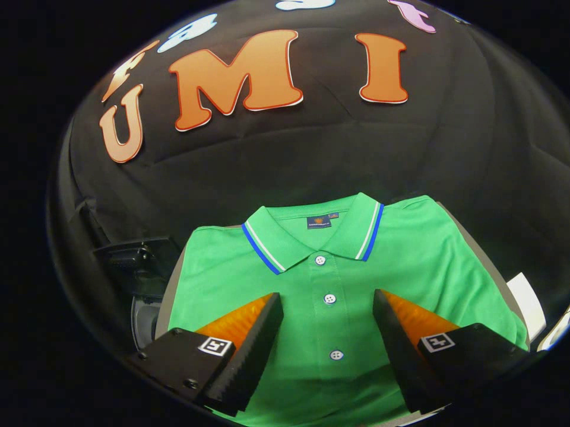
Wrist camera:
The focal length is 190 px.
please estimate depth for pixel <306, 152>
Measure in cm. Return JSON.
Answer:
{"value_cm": 50.5}
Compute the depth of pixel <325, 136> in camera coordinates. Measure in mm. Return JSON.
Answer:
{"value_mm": 474}
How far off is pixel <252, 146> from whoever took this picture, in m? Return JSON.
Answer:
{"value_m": 0.496}
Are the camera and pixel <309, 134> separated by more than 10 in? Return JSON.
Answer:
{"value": true}
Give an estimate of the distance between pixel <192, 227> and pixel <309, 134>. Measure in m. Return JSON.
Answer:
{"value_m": 0.553}
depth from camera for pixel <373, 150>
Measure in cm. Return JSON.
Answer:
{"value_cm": 49.1}
